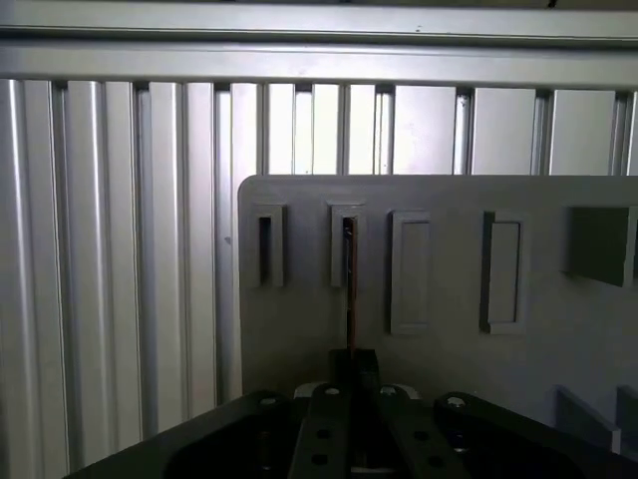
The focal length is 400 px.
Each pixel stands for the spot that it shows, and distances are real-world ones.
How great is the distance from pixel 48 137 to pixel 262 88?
4.28 inches

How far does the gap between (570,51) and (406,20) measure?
83mm

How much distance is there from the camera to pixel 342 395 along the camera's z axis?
0.383 ft

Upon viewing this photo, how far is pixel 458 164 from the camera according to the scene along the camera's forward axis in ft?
0.643

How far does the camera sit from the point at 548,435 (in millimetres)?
94

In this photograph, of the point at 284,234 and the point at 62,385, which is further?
the point at 62,385

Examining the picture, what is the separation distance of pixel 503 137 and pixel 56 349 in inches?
9.93

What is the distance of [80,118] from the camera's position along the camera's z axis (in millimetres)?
192

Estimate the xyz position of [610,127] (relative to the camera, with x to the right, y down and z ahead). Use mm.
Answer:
(144, -58, 193)

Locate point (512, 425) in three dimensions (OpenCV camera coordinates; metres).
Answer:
(0.050, 0.047, 0.100)

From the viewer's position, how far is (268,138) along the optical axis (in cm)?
19.3

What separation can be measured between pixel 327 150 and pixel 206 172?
0.061m

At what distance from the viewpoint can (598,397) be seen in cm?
20.1

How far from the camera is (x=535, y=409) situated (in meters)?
0.200

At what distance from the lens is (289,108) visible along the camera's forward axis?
19.2 cm

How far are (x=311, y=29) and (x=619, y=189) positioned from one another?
0.168m

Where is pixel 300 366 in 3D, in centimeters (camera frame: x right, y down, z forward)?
(-1.0, 6.1, 19.6)

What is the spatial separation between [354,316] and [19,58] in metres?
0.203

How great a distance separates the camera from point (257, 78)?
19.0cm
